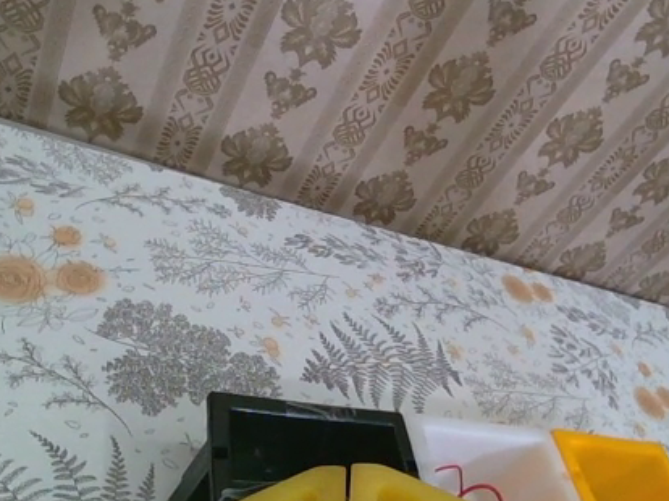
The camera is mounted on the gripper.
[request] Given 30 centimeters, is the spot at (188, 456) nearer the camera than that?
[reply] no
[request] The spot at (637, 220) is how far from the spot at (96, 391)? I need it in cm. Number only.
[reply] 61.7
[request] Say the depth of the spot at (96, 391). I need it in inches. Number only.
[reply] 14.7
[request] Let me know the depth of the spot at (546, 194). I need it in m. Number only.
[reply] 0.678
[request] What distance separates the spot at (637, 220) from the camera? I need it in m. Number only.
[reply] 0.725
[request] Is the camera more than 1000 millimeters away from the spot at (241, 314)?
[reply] no
